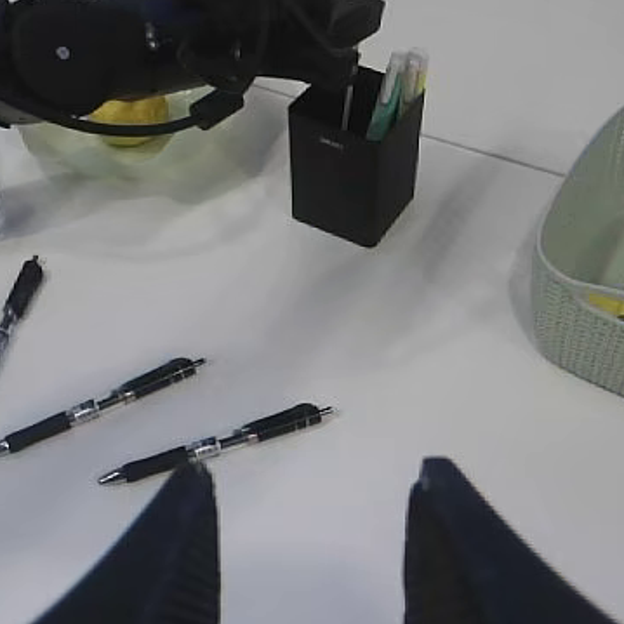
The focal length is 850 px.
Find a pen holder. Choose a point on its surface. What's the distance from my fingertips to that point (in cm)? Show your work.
Where the fingertips would meet: at (305, 484), depth: about 12.1 cm
Pen holder: at (351, 181), depth: about 60.4 cm
Ahead = object depth - fingertip depth = 60.4 - 12.1 = 48.3 cm
Right of the fingertips: about 2.8 cm
Down from the fingertips: about -11.3 cm
Straight-line distance = sqrt(ahead^2 + right^2 + down^2) = sqrt(48.3^2 + 2.8^2 + (-11.3)^2) = 49.7 cm
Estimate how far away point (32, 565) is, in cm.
48.1
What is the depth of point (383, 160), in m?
0.584
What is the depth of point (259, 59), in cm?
48.4
